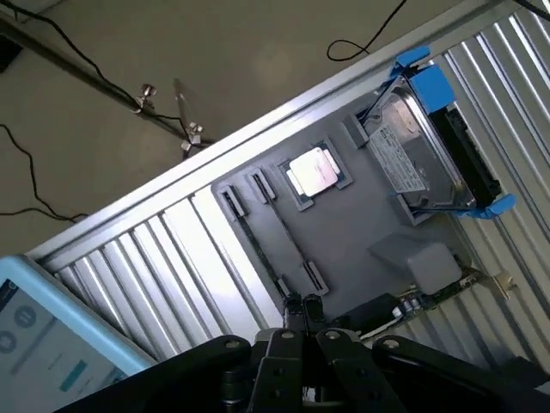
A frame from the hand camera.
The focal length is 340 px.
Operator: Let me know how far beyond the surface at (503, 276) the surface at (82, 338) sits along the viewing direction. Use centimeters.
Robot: 10.1 centimeters.
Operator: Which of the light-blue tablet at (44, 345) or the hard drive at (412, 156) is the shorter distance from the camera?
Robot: The hard drive.
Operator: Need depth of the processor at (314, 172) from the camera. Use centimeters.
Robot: 34.9 centimeters.
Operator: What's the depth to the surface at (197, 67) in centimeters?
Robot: 122.5 centimeters.
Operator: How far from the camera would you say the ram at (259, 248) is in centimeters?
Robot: 36.1 centimeters.
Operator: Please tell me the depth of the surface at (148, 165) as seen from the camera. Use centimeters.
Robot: 123.8 centimeters.
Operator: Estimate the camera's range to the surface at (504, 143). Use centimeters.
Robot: 36.4 centimeters.
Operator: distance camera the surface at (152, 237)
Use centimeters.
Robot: 38.0 centimeters.
